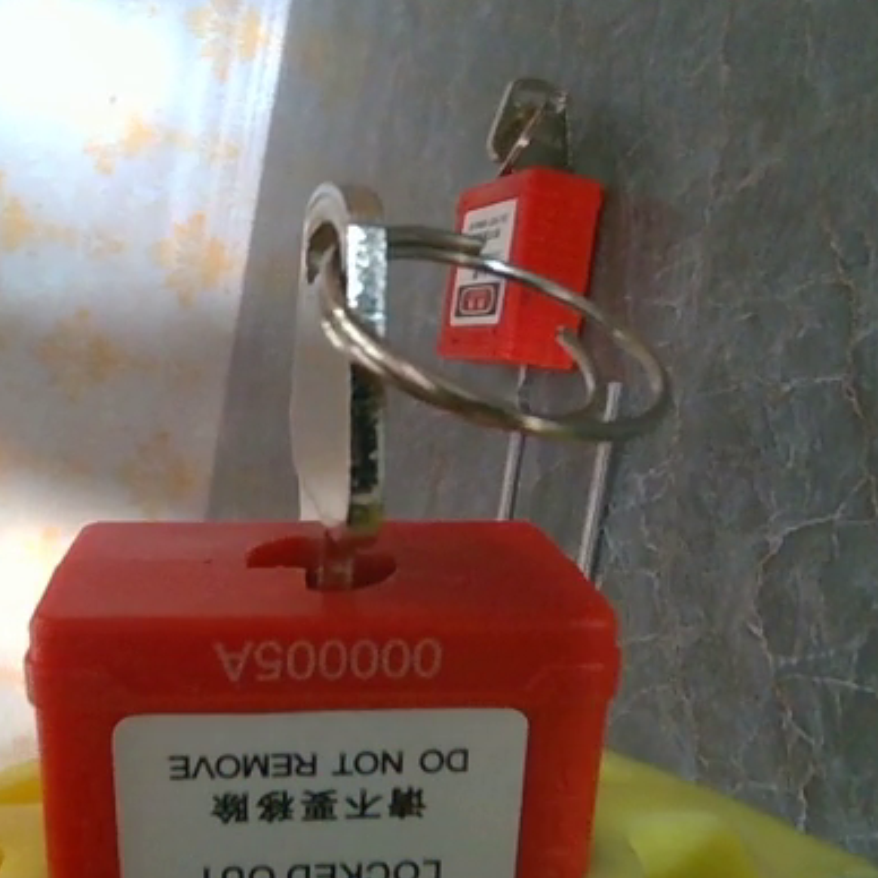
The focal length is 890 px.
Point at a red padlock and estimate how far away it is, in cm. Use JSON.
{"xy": [320, 684], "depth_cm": 5.6}
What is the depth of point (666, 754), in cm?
17.0
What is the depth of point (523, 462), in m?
0.231
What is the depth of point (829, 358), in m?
0.146
